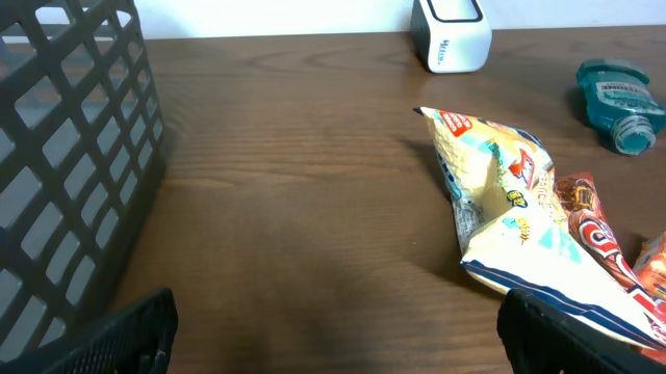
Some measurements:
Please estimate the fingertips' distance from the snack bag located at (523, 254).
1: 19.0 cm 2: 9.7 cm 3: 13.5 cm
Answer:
3
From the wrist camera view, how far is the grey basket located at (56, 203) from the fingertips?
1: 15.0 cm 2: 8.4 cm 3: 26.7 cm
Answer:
1
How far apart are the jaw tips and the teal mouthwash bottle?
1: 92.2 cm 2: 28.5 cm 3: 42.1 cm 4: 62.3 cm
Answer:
3
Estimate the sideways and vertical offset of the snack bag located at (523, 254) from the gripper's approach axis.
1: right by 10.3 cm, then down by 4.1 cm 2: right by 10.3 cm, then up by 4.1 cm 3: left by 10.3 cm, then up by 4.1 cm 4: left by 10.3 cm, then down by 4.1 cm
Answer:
1
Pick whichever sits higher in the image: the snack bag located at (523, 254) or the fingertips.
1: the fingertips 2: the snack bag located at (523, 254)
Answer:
2
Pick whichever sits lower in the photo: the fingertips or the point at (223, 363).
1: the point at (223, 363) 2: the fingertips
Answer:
1
